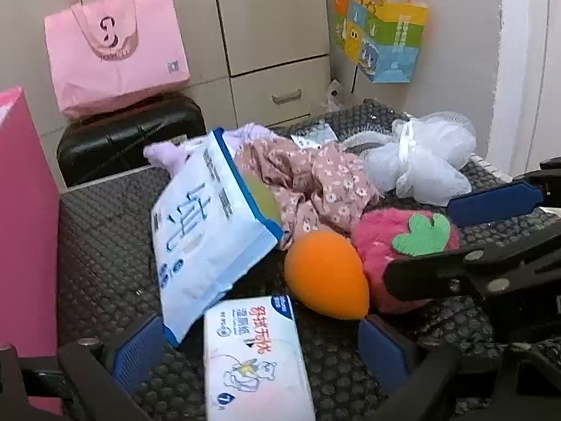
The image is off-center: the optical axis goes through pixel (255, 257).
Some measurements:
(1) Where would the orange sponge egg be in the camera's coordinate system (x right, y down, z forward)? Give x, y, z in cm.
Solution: [3.4, 2.3, 19.5]
